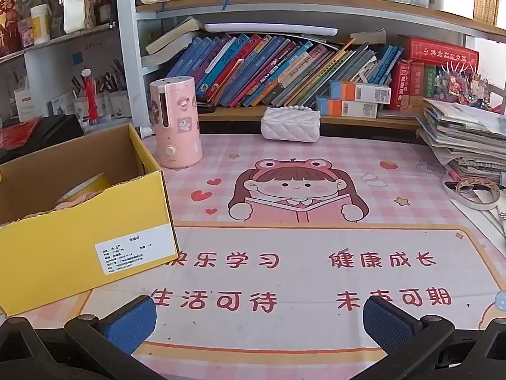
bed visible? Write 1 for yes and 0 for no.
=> 0
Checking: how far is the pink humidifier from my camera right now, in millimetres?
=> 530
